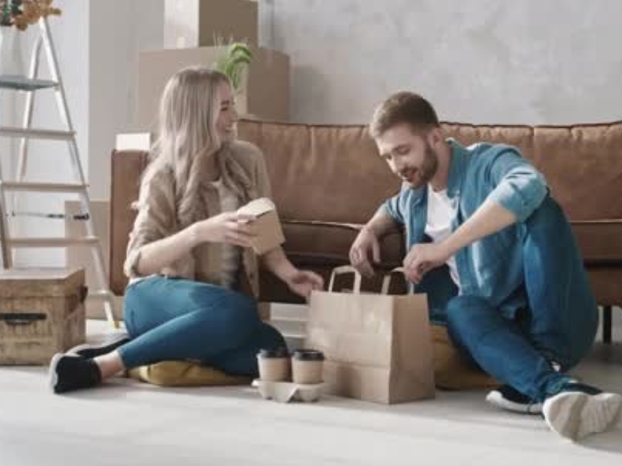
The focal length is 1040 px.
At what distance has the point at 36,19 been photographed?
183 inches

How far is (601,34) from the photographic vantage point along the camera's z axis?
4746 mm

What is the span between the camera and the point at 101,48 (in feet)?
18.7

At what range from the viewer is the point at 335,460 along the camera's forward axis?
196 centimetres

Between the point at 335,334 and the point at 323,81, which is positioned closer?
the point at 335,334

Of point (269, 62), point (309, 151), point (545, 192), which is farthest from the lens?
point (269, 62)

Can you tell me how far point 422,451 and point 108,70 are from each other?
13.6ft

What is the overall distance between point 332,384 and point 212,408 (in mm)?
333

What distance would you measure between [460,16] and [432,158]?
101 inches

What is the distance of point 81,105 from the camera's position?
223 inches

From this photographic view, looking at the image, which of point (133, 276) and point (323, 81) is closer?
point (133, 276)

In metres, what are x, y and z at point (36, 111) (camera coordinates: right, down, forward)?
(-1.50, -0.66, 5.78)

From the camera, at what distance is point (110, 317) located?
177 inches

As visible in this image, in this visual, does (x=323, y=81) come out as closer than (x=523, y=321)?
No

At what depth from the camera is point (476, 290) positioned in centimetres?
273

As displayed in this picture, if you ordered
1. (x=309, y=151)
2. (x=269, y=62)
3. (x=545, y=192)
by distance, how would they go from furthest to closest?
1. (x=269, y=62)
2. (x=309, y=151)
3. (x=545, y=192)

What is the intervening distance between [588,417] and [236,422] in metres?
0.77

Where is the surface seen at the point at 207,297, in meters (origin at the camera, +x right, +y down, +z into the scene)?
(-0.28, 0.17, 2.80)

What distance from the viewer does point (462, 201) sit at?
107 inches

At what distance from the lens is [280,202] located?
13.3ft

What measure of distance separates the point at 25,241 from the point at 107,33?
184 centimetres

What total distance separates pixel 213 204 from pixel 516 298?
2.94ft

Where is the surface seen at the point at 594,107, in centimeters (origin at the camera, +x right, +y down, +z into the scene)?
(132, -58, 477)
